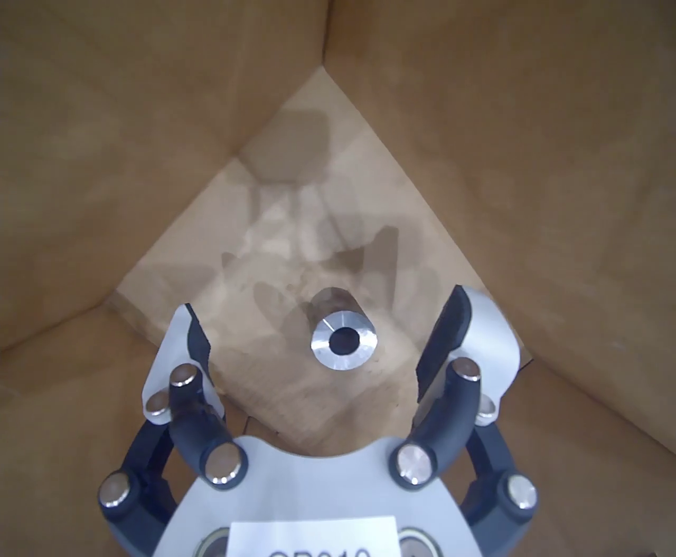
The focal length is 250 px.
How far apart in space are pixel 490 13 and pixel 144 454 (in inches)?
6.27

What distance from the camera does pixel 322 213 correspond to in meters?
0.181

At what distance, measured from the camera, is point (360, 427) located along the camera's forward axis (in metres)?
0.230

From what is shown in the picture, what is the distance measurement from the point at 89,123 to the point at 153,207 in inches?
2.86

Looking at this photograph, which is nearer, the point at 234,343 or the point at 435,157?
the point at 435,157

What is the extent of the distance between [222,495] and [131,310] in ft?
0.595

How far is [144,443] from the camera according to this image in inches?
2.92

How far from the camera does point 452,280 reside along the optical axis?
203 millimetres

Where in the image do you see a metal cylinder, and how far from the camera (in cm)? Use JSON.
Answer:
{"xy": [344, 341], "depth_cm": 15.6}

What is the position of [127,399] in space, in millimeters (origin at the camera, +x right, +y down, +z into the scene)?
(-120, 72, 141)

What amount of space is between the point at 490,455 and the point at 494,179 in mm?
106

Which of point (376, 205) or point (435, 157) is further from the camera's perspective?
point (376, 205)

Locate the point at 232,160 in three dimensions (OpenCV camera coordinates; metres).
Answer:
(-0.068, -0.074, 0.165)

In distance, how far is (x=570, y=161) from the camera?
0.076 m

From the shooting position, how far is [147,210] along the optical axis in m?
0.129

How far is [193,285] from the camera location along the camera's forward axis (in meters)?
0.184

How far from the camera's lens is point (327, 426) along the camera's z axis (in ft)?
0.740

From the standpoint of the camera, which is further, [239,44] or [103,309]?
[103,309]
